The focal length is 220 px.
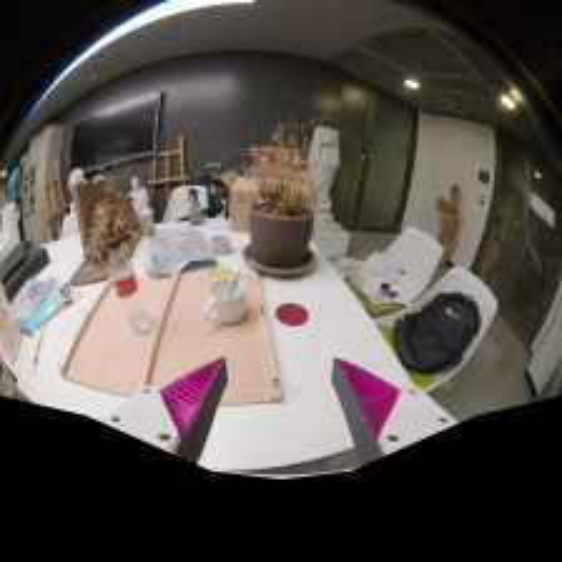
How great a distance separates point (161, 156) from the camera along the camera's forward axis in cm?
201.3

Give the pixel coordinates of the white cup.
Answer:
(227,297)

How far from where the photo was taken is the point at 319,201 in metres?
2.294

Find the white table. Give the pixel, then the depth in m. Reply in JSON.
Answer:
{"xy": [302, 402], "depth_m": 0.371}

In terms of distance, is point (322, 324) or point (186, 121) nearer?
point (322, 324)

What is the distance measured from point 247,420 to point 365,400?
0.321 metres

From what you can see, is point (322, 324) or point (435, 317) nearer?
point (322, 324)

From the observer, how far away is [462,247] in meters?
2.371

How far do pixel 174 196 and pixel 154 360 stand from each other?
5.815ft

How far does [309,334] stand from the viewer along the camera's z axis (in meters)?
0.528

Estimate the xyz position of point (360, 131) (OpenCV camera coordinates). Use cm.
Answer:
(113.3, -216.1, 250.3)

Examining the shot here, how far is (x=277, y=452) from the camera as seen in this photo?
0.915 ft

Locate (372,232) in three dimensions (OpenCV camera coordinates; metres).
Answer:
(1.573, -0.833, 3.542)

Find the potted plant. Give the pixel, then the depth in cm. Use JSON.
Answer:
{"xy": [282, 222], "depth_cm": 64.2}

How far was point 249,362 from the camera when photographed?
44.1 centimetres

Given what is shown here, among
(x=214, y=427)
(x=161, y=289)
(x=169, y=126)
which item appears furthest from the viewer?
(x=169, y=126)

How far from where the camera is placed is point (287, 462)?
26.3 cm

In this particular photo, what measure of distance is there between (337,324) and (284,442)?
34.0cm

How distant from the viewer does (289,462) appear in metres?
0.263

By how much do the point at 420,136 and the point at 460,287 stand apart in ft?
11.379
